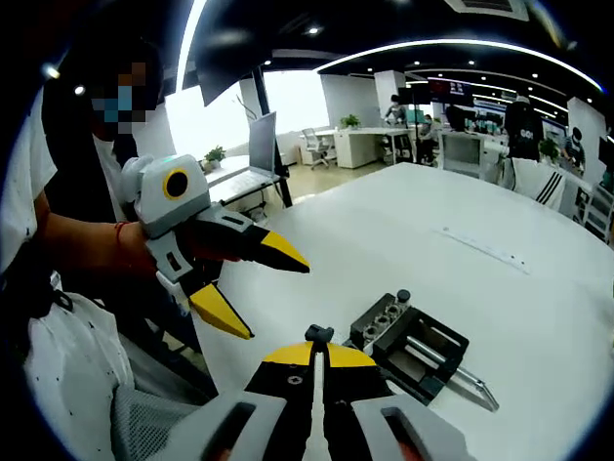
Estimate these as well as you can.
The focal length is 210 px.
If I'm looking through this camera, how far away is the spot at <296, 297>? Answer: Approximately 36.5 cm.
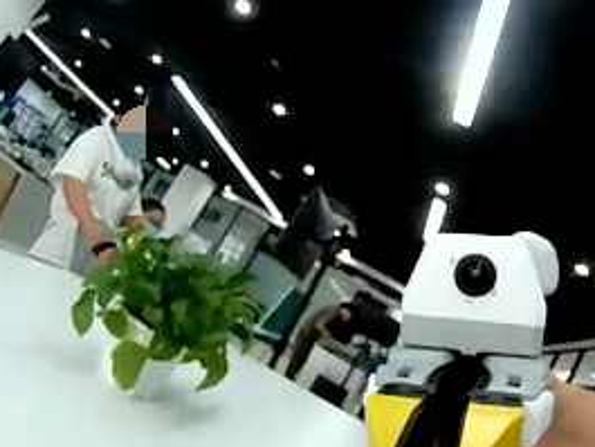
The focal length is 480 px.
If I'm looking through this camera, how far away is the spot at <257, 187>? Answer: Approximately 603.5 cm.
